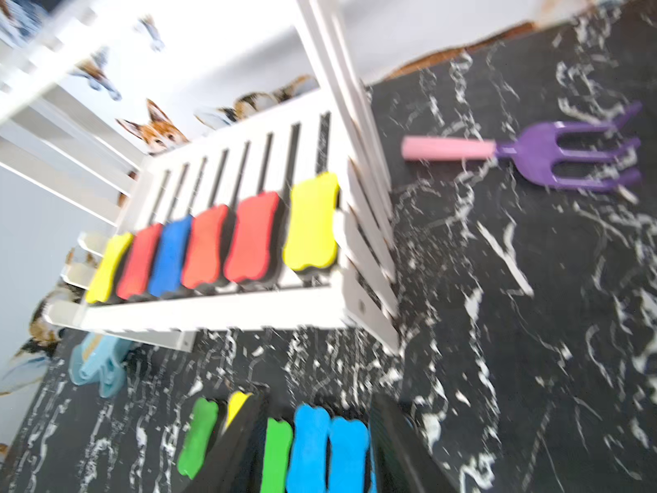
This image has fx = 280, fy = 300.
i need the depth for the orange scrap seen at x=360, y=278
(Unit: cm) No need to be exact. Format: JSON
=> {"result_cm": null}
